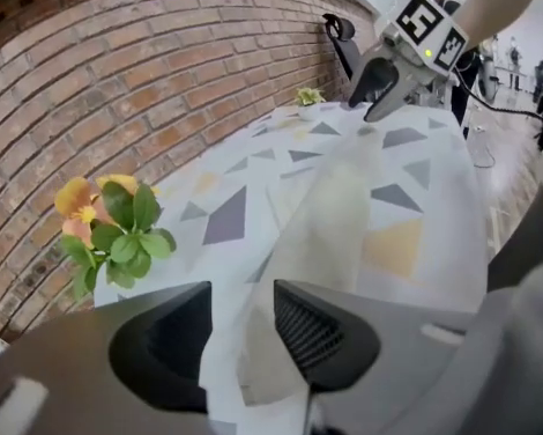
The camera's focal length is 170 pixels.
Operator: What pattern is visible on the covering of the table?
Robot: The white covering bears scattered geometric shapes, including triangles, in grey and yellowish tones.
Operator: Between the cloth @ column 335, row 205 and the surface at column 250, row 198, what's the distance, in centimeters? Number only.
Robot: 12.6
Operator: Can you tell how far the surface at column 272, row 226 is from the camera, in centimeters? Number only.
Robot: 21.7
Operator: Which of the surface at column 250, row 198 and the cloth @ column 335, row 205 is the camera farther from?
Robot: surface at column 250, row 198
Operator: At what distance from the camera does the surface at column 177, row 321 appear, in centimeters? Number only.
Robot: 7.8
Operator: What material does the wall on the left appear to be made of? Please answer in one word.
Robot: Brick
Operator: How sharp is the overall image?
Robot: The image is rather soft and blurry, with little fine detail.
